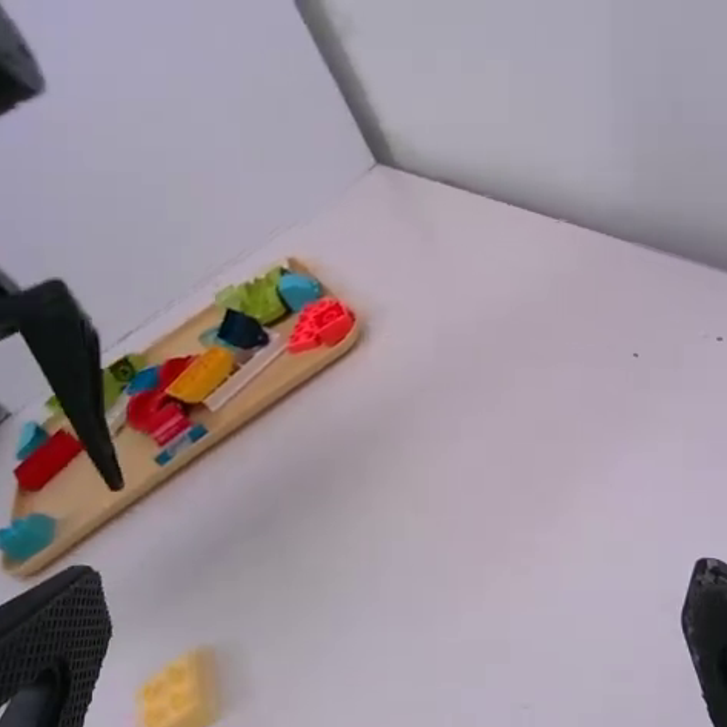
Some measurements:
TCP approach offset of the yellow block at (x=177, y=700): 141 mm
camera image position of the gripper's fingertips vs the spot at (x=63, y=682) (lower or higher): higher
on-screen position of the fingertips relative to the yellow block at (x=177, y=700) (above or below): above
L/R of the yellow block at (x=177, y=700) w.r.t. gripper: left
